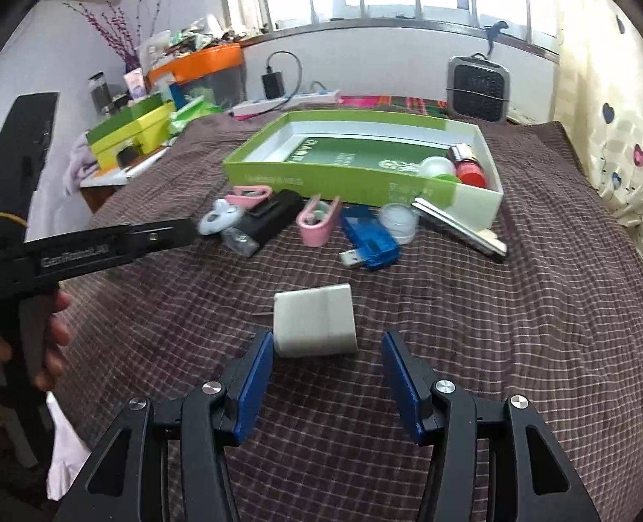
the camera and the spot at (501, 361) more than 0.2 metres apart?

No.

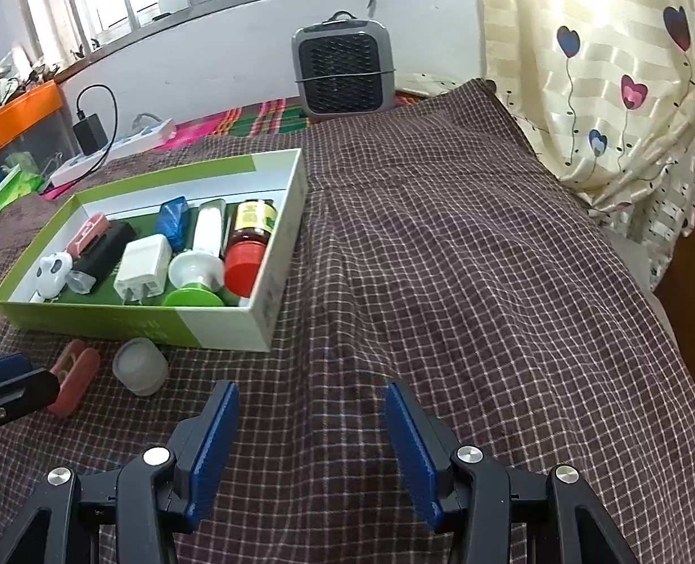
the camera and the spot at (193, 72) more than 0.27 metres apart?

Yes.

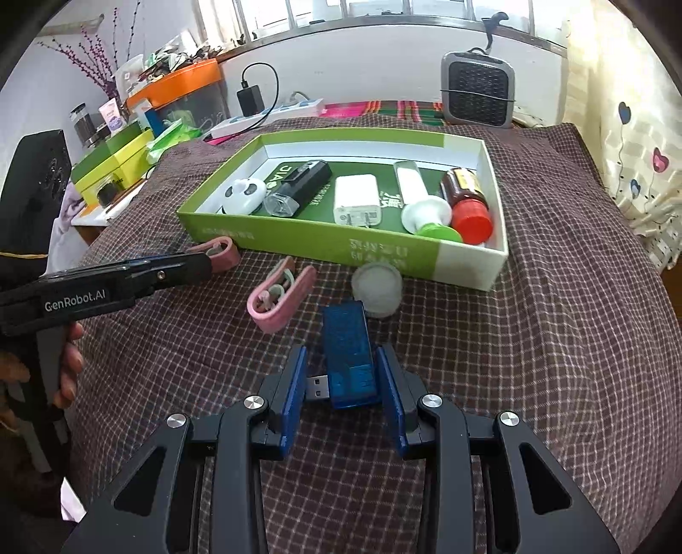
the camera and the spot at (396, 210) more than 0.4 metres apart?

No.

